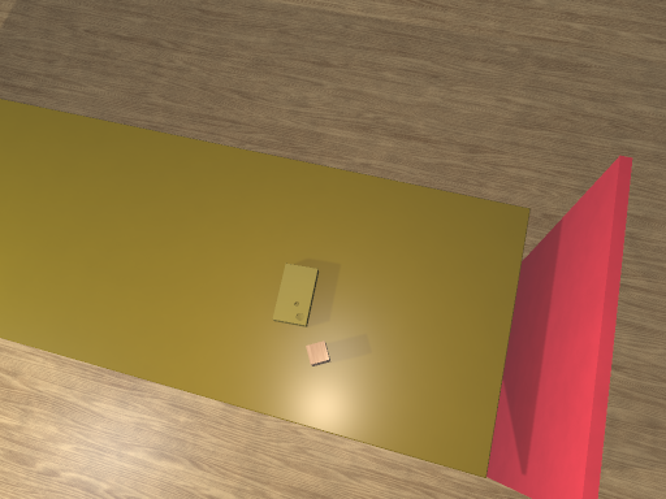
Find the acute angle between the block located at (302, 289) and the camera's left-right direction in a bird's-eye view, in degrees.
Approximately 79 deg
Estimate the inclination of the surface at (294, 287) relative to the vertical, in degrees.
Approximately 90 deg
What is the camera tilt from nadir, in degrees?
Approximately 19 deg
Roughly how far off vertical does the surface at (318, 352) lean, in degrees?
Approximately 89 deg
